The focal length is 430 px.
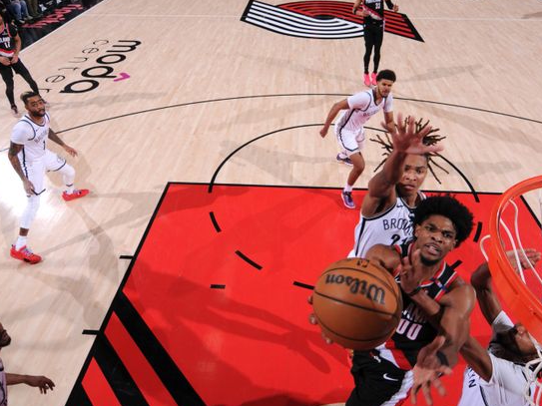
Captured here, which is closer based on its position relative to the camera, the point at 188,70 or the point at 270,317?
the point at 270,317

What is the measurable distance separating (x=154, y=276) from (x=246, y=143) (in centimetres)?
277

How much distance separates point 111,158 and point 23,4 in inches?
333

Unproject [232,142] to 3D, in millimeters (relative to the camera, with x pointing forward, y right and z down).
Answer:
(6583, -561, -909)

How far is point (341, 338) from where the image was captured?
1.99 m

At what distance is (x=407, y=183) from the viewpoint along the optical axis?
2775 millimetres

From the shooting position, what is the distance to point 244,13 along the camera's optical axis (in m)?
12.4

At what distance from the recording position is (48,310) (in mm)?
4198

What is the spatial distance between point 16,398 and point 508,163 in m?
6.11

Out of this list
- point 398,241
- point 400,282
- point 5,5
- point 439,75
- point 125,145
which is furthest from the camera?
point 5,5

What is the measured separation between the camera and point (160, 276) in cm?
441

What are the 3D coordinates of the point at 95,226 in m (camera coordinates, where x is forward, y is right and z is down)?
(5.16, -1.96, 0.27)

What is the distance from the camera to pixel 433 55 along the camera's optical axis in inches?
372

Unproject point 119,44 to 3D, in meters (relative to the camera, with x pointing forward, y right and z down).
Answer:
(10.49, -3.45, -3.66)

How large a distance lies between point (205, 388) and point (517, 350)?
2.33 metres

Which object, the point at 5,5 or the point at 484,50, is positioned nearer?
the point at 484,50

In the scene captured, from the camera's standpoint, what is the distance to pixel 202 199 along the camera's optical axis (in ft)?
17.8

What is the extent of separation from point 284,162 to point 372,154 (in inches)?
50.7

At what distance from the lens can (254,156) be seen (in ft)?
20.4

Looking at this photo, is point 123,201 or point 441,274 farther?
point 123,201

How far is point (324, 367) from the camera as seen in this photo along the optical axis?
348 cm

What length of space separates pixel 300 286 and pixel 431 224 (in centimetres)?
226

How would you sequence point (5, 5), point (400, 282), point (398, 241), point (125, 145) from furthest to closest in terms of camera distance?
point (5, 5) → point (125, 145) → point (398, 241) → point (400, 282)
